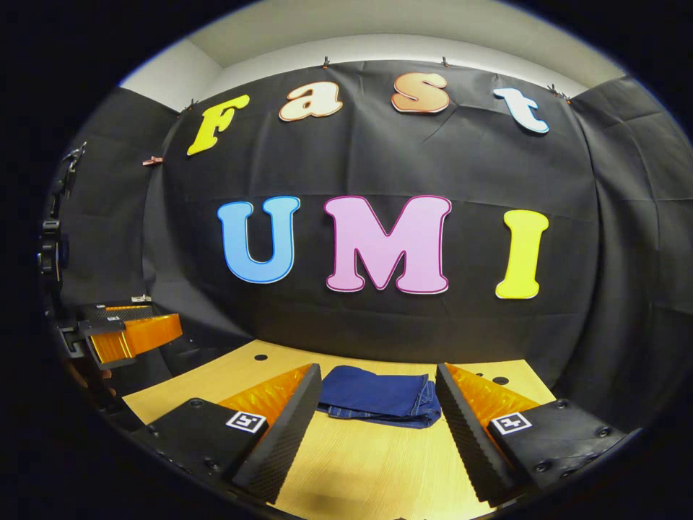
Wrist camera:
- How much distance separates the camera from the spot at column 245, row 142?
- 68.3 centimeters
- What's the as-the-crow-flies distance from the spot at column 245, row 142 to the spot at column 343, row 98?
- 38.5 centimeters
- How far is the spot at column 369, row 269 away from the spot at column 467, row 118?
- 58.0 centimeters
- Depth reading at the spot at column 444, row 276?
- 56.8 centimeters
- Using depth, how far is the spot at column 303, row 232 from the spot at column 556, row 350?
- 95.7 centimeters
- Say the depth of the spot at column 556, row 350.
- 47.9 centimeters
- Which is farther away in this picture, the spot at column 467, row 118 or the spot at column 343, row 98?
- the spot at column 343, row 98
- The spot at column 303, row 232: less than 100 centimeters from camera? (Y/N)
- Y
